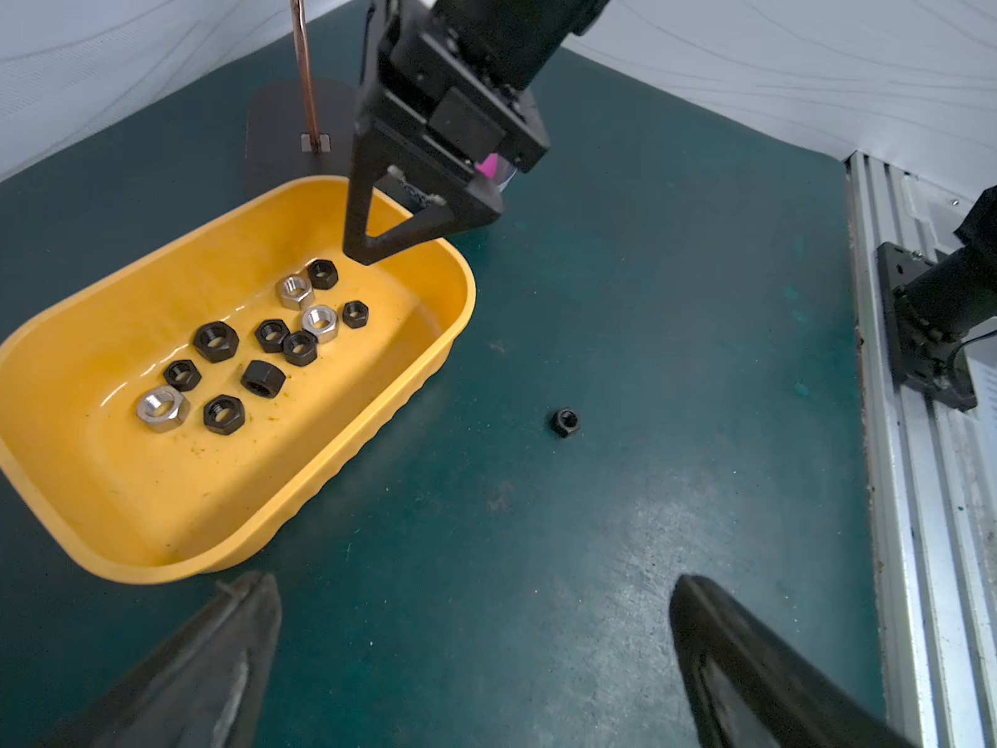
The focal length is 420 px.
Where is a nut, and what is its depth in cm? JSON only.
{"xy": [164, 409], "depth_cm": 26.3}
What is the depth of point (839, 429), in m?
0.346
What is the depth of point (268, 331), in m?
0.298
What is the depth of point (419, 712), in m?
0.212
